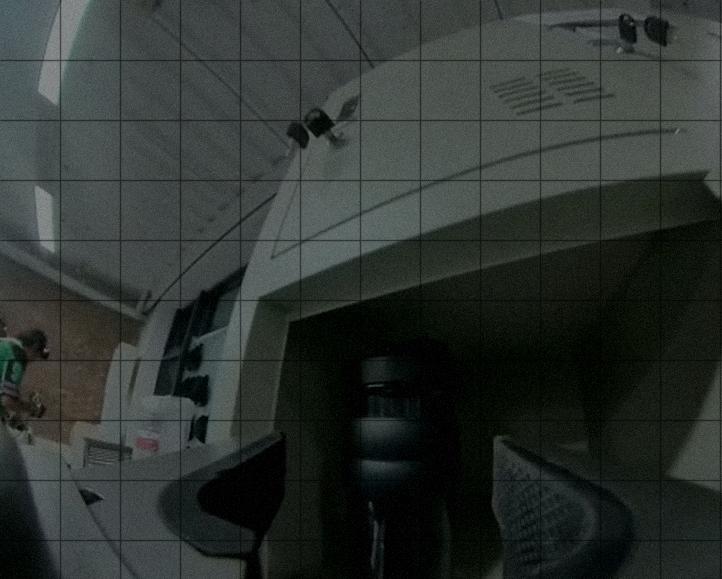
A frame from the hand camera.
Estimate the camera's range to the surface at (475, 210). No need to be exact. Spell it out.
Nine centimetres.
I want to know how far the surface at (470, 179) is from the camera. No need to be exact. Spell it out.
Ten centimetres.
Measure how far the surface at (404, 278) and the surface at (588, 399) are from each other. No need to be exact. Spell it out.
Forty-one centimetres.
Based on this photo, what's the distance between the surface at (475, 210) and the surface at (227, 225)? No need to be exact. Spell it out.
Two hundred thirty-five centimetres.
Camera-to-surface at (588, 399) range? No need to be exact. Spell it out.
Twenty-six centimetres.
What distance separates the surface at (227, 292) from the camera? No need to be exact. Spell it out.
Two hundred fifty-seven centimetres.
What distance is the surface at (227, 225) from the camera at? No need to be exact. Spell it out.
Two hundred one centimetres.
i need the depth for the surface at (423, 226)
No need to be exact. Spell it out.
Eleven centimetres.
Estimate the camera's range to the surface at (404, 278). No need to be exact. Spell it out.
Thirteen centimetres.
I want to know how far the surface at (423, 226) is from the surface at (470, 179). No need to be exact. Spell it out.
Three centimetres.
